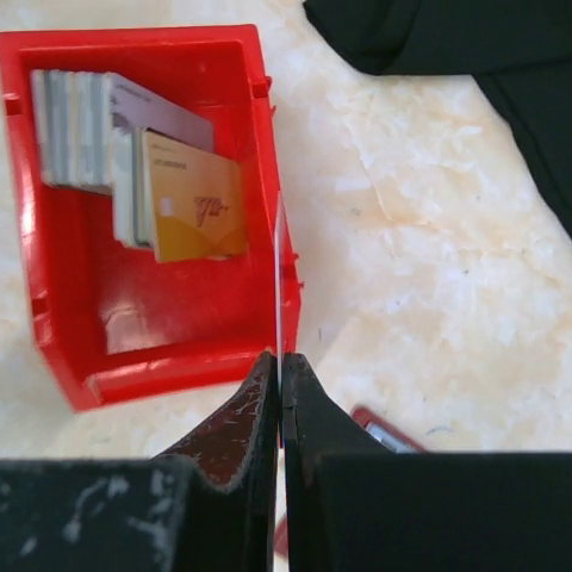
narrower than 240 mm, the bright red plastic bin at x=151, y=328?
Yep
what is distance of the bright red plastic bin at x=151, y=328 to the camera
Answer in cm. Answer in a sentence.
The distance from the camera to the bright red plastic bin at x=151, y=328 is 30.8 cm.
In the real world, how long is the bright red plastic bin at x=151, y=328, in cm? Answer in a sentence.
The longest visible dimension of the bright red plastic bin at x=151, y=328 is 17.9 cm.
